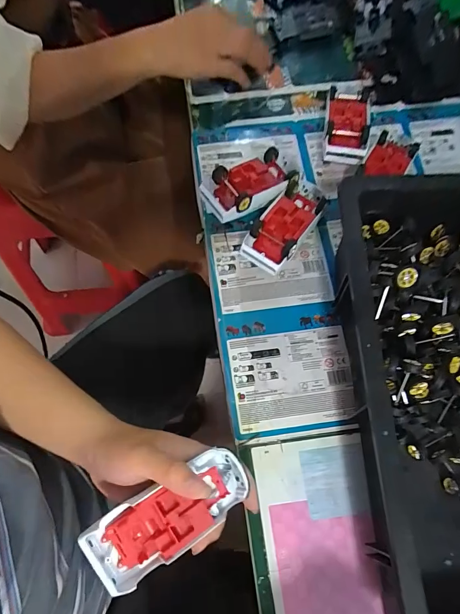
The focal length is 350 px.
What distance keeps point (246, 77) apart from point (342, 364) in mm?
426

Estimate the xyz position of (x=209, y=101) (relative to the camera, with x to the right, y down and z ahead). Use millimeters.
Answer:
(-27, -258, 586)

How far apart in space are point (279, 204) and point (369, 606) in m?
0.437

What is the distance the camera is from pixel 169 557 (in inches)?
8.37

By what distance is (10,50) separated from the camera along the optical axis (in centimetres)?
49.9

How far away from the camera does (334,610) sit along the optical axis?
0.827ft

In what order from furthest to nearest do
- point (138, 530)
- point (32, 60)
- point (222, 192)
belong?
point (32, 60)
point (222, 192)
point (138, 530)

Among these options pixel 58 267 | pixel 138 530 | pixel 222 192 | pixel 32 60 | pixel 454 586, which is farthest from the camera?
pixel 58 267

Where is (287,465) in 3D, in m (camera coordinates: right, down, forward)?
(0.060, 0.170, 0.324)

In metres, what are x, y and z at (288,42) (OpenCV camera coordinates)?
(0.087, -0.353, 0.638)

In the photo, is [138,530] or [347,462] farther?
[347,462]

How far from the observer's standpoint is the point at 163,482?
0.225 m

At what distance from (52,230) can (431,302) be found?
0.750 metres

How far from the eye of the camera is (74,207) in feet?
2.343

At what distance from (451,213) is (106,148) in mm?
621

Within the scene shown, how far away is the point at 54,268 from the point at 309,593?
1325mm

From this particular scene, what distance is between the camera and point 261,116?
0.572m

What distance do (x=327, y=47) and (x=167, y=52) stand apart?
25.1cm

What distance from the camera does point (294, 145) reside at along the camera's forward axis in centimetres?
54.4

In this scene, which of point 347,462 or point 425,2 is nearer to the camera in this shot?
point 347,462

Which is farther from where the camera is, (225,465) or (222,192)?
(222,192)

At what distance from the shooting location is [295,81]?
60.7cm

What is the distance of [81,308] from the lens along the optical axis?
107.1 cm
